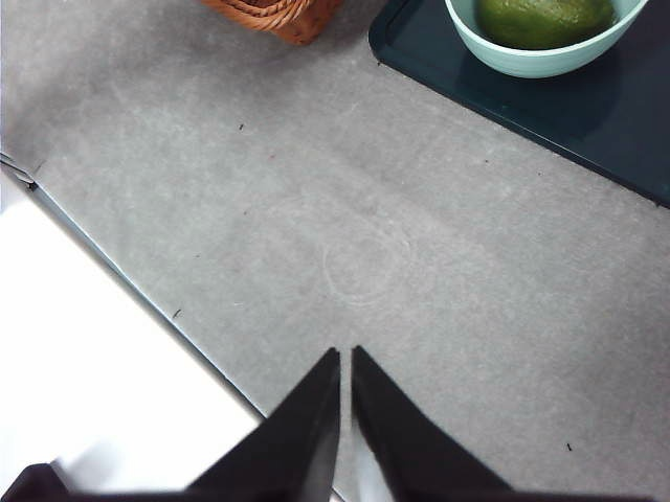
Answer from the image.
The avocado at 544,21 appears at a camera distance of 11.3 inches.
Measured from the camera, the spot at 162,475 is 12.6 inches away.
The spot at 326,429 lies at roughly 3.6 inches from the camera.
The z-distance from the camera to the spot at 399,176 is 13.2 inches.
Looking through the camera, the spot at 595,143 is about 11.8 inches away.
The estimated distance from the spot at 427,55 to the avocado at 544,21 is 3.6 inches.
